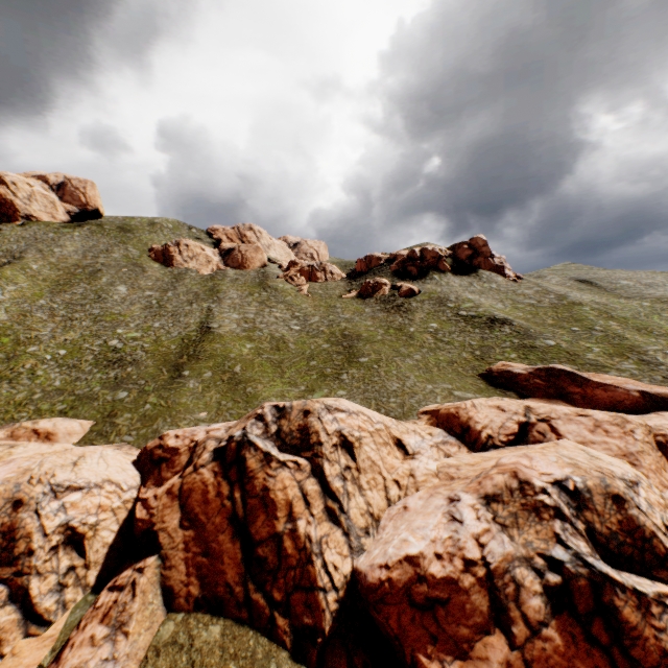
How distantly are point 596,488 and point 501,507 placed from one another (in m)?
4.72

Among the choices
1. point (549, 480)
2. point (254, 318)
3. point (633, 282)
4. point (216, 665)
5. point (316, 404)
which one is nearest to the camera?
point (216, 665)

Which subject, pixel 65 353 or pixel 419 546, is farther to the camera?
pixel 65 353

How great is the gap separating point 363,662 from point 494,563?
23.2ft

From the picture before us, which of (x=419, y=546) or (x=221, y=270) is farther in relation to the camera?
(x=221, y=270)

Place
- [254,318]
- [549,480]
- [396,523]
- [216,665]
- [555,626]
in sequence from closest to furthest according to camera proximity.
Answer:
[555,626] → [216,665] → [549,480] → [396,523] → [254,318]

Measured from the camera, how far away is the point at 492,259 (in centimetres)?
6762

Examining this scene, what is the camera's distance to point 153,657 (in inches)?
603

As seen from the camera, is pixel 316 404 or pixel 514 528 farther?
pixel 316 404

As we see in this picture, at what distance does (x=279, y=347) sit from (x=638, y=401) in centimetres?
3757

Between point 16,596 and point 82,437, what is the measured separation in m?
16.0

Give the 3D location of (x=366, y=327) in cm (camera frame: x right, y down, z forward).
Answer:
(494, -102, 5022)

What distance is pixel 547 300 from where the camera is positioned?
54.8m

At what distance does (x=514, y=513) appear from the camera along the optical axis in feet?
53.0

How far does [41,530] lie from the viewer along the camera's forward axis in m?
17.5

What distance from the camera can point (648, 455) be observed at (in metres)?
22.9

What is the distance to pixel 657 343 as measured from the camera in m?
38.9

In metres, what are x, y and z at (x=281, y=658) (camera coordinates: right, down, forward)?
(-2.35, 14.46, 14.90)

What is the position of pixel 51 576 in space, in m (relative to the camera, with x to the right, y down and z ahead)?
(-14.42, 12.40, 17.06)

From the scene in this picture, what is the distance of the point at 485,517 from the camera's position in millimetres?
16438

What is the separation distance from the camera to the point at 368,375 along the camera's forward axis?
37281 millimetres

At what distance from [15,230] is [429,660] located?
97709mm

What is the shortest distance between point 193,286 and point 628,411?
209ft
